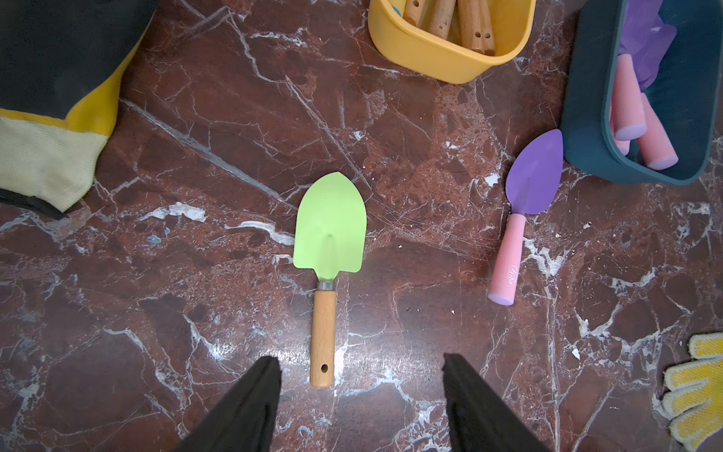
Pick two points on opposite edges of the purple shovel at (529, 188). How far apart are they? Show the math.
Real size: about 21.2 cm
Edge pixels: (488, 296), (553, 129)
Size in the image = sqrt((553 - 488)^2 + (296 - 129)^2) = 179 px
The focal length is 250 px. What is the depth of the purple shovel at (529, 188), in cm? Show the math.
Distance = focal length * real size / size in the image = 250 * 21.2 / 179 = 29.6 cm
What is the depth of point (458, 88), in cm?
30.3
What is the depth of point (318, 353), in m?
0.233
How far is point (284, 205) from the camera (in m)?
0.259
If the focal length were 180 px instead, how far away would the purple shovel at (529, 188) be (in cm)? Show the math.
Distance = focal length * real size / size in the image = 180 * 21.2 / 179 = 21.3 cm
